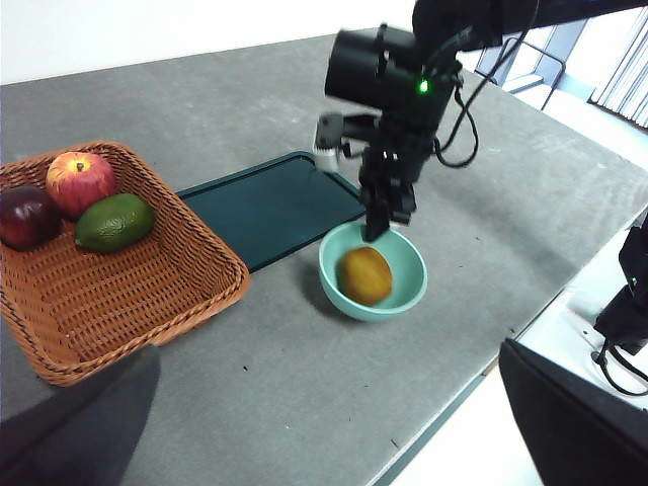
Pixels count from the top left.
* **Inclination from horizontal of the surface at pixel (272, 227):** 0°
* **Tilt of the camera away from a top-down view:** 47°
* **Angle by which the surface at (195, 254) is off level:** 69°
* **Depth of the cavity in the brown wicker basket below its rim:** 54 mm
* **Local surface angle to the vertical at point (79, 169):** 85°
